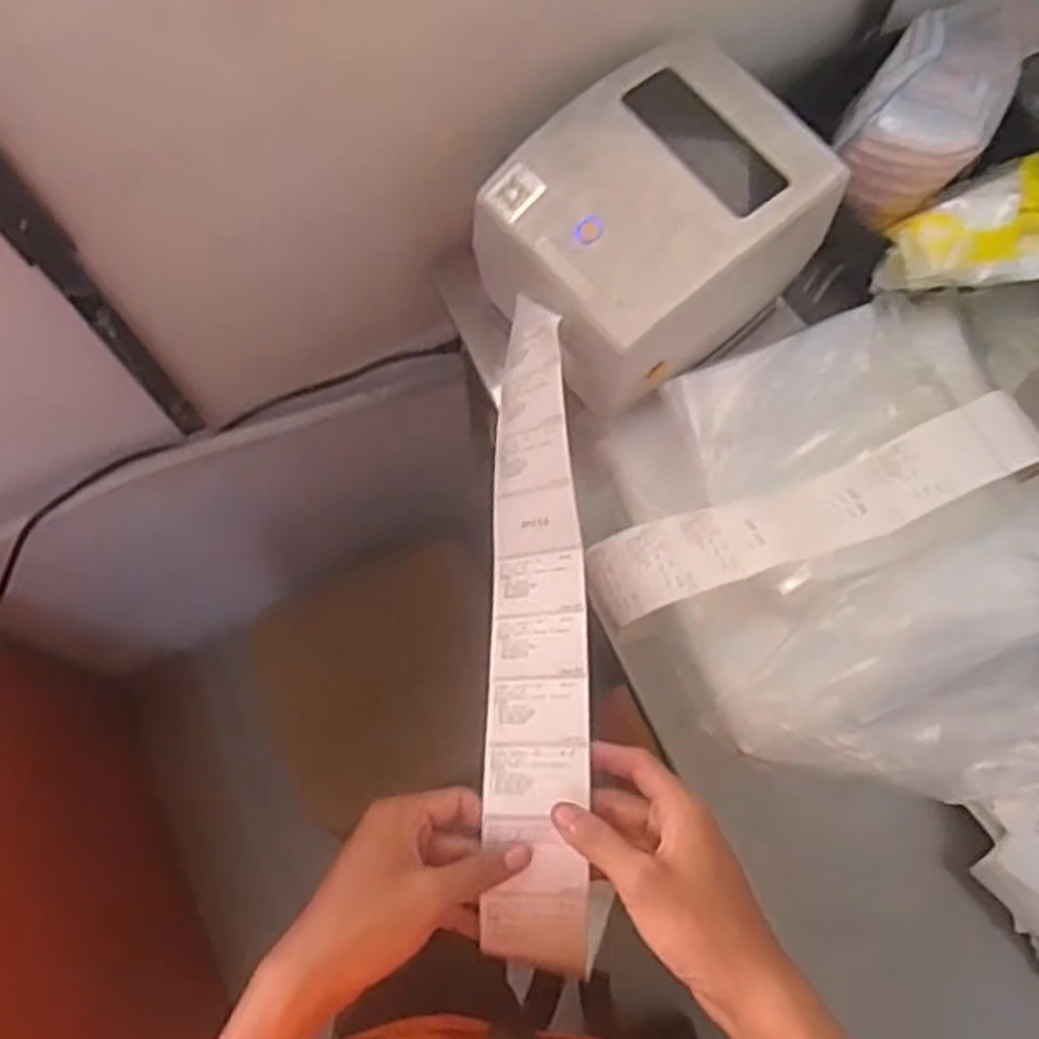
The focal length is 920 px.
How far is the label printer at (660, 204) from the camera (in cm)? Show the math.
Endpoints: (506, 317), (761, 84)
Physical size: about 26.3 cm
Size in pixels = sqrt((761 - 506)^2 + (317 - 84)^2) = 345 px
Distance from the camera = focal length * physical size / size in pixels = 920 * 26.3 / 345 = 70.1 cm
